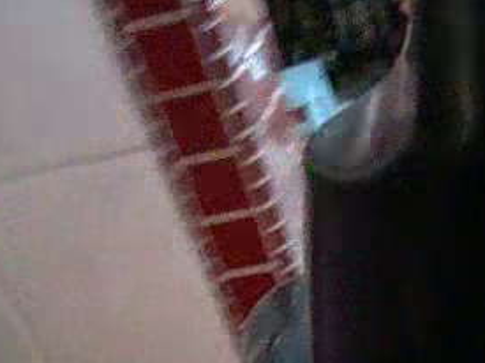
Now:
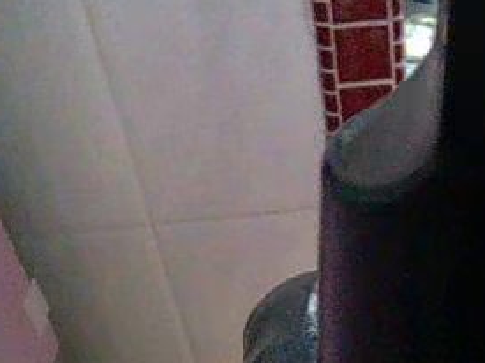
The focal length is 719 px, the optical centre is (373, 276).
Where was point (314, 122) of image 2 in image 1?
[211, 308]
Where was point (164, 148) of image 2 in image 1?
[71, 344]
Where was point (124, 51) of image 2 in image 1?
[10, 261]
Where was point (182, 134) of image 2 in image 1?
[84, 330]
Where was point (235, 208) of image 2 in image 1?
out of view
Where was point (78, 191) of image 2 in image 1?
out of view
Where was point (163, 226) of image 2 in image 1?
out of view
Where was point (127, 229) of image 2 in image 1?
out of view
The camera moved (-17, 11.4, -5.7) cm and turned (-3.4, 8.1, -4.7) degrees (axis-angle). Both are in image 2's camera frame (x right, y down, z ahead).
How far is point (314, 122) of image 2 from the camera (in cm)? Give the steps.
Same point in image 1: (211, 308)
Lens distortion: small
With the camera's turn undone = (211, 308) rotated by (3.4, -8.1, 4.7) degrees = (100, 247)
Parallax in x = 100 - 314 = -214 px
Pixels from centre = 100 - 373 = -273 px
Depth = (focal length * move right - pixels from centre * move ahead) / parallax = (719 * (-17) - (-273) * (-5.7)) / (-214) = (-12223 - 1556.1) / (-214) = -13779.1 / (-214) = 64.4 cm
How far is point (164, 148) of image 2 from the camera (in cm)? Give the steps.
Same point in image 1: (71, 344)
Lens distortion: small
With the camera's turn undone = (71, 344) rotated by (3.4, -8.1, 4.7) degrees = (-59, 273)
Parallax in x = -59 - 164 = -223 px
Pixels from centre = -59 - 373 = -432 px
Depth = (focal length * move right - pixels from centre * move ahead) / parallax = (719 * (-17) - (-432) * (-5.7)) / (-223) = (-12223 - 2462.4) / (-223) = -14685.4 / (-223) = 65.9 cm
